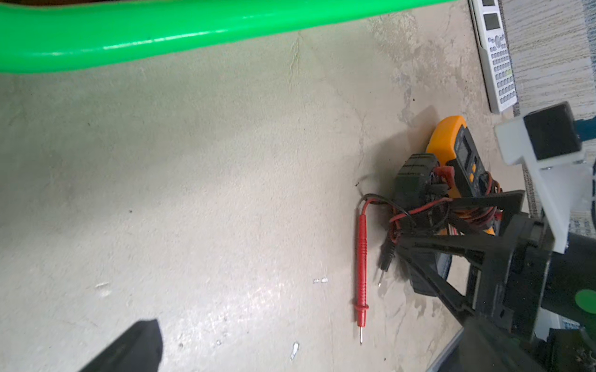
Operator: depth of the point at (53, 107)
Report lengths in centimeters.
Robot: Approx. 16.0 cm
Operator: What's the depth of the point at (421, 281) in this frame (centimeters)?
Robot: Approx. 29.5 cm
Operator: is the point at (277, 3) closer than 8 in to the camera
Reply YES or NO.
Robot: YES
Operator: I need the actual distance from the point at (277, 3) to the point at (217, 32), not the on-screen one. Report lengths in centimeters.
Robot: Approx. 3.2 cm
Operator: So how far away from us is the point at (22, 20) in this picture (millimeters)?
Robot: Approx. 81 mm
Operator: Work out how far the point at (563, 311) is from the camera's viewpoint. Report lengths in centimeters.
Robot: Approx. 21.9 cm
